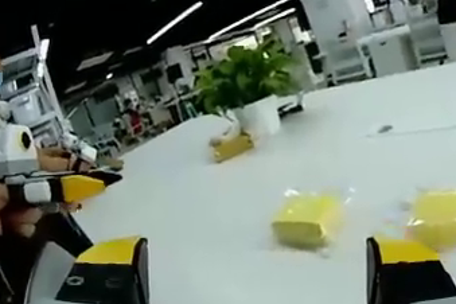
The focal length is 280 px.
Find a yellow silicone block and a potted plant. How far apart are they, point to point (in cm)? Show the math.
Yellow silicone block: pixel (310, 221), depth ≈ 36.9 cm
Potted plant: pixel (244, 84), depth ≈ 85.6 cm
Gap in the image plane ≈ 26.7 cm
Depth gap = 85.6 - 36.9 = 48.7 cm
Total distance = √(gap in the image plane² + depth gap²) = √(26.7² + 48.7²) = 55.5 cm
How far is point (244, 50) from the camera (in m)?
0.922
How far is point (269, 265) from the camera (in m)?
0.361
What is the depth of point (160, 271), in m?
0.422
